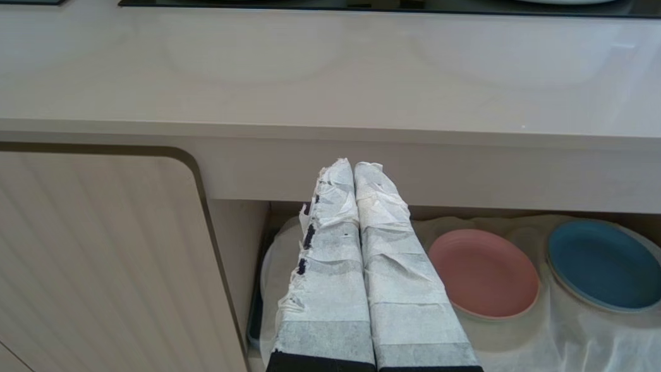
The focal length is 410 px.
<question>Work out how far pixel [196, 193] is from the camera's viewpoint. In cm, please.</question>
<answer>41.0 centimeters.</answer>
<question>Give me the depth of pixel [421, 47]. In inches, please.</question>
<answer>19.0 inches.</answer>
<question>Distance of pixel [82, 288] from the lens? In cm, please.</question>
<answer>53.3 centimeters.</answer>
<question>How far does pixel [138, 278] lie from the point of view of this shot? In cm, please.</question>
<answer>51.1 centimeters.</answer>
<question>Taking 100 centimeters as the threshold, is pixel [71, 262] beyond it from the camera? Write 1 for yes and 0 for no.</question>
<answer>0</answer>
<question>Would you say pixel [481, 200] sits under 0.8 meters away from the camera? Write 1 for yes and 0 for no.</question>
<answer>1</answer>
